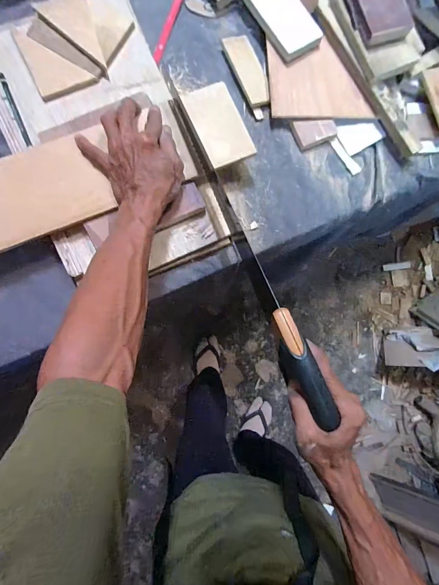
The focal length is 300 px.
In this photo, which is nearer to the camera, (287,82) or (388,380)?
(287,82)

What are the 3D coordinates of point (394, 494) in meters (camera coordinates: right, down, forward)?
(0.731, 0.844, 1.177)

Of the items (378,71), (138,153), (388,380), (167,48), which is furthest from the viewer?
(388,380)

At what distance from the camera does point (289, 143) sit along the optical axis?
47.6 centimetres

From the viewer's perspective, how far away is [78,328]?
25.3 centimetres

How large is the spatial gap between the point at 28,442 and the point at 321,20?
64.8 cm

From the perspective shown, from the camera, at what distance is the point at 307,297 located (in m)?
1.22

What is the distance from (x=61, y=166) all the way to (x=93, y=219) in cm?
7.9

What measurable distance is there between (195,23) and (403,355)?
1.15 meters

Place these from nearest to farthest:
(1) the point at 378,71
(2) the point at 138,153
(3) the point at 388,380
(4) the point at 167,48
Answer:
(2) the point at 138,153
(1) the point at 378,71
(4) the point at 167,48
(3) the point at 388,380

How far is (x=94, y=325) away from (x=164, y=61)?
46.1 centimetres

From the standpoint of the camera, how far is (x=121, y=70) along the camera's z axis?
1.516ft

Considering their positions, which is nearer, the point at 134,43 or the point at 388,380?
the point at 134,43

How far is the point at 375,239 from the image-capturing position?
4.037 feet

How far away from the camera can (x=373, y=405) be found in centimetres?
120.1

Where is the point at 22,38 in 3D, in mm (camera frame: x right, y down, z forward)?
(-281, -364, 457)

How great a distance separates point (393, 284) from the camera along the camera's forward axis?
4.050 feet

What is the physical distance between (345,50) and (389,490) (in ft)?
4.93

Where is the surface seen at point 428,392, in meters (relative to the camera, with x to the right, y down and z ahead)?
(0.872, 0.419, 1.173)

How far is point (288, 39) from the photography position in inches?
18.33

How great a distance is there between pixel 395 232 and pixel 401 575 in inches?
48.47

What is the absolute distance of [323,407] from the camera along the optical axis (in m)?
0.30

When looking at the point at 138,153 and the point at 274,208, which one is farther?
the point at 274,208
